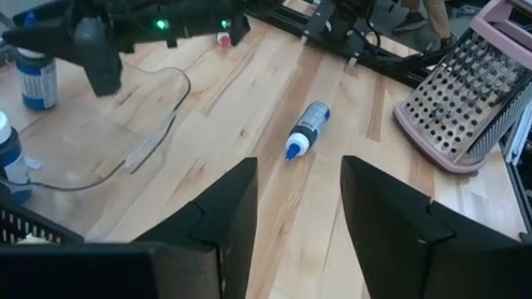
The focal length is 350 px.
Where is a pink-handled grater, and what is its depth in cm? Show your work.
Pixel: (485, 72)
Edges: (456, 44), (528, 102)
Size in the image = √((528 - 456)² + (102 - 44)²) = 92 px
Actual size ≈ 12.3 cm
Depth = focal length × actual size / size in the image = 350 × 12.3 / 92 = 46.8 cm
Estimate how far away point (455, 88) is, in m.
0.501
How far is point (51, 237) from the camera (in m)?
0.258
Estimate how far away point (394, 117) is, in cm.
61.2
